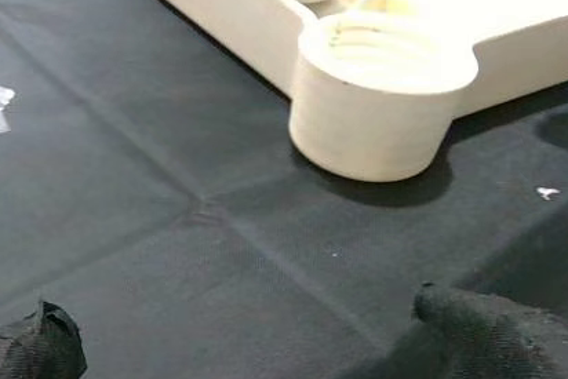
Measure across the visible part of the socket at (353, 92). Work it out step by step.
True span: about 5.8 cm
Edges: (293, 82), (456, 111)
Apparent span = sqrt((456 - 293)^2 + (111 - 82)^2) = 166 px
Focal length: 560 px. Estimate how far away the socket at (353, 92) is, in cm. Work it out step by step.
Depth = focal length * true span / apparent span = 560 * 5.8 / 166 = 19.6 cm
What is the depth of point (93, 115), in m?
0.230
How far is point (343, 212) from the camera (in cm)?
19.3
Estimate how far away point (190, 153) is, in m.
0.215
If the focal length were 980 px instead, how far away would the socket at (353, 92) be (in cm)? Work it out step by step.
Depth = focal length * true span / apparent span = 980 * 5.8 / 166 = 34.2 cm
